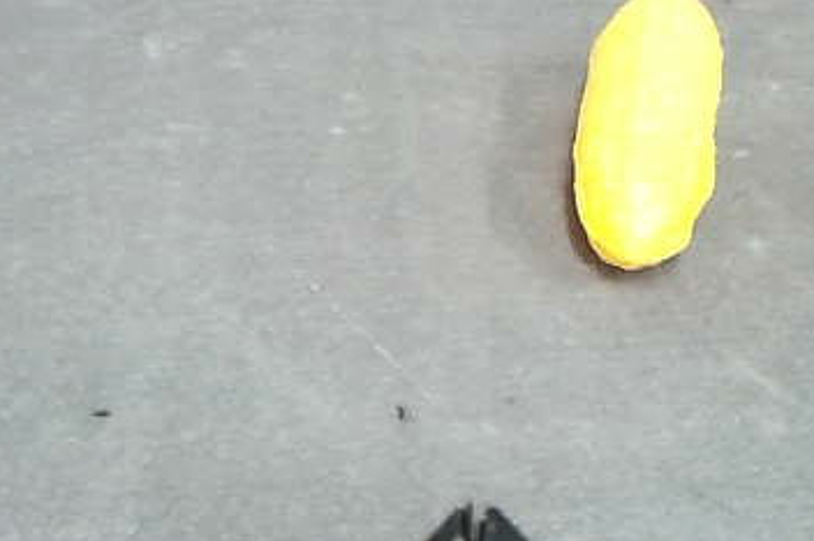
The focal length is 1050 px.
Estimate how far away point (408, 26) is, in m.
0.419
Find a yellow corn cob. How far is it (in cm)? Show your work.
Location: (655, 70)
Endpoints: (578, 122), (712, 133)
Span in the image = √((712 − 578)² + (133 − 122)²) = 134 px
Real span ≈ 4.0 cm
Distance = focal length × real span / span in the image = 1050 × 4.0 / 134 = 31.3 cm
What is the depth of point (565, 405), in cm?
26.6
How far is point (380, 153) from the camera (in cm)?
34.9
